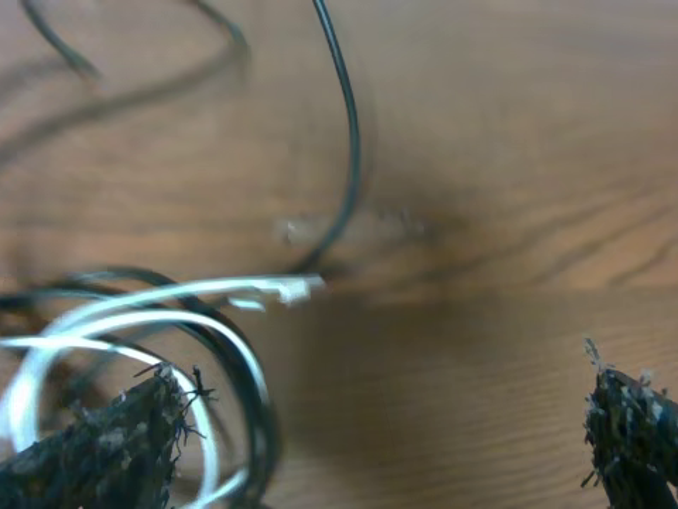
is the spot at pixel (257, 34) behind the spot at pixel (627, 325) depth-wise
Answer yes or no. yes
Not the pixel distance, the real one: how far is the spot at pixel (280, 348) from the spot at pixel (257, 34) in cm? 21.2 centimetres
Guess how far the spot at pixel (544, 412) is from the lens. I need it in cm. 21.7 centimetres
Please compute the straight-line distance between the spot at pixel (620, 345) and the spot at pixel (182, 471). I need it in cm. 22.4 centimetres
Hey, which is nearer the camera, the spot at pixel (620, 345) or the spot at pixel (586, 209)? the spot at pixel (620, 345)
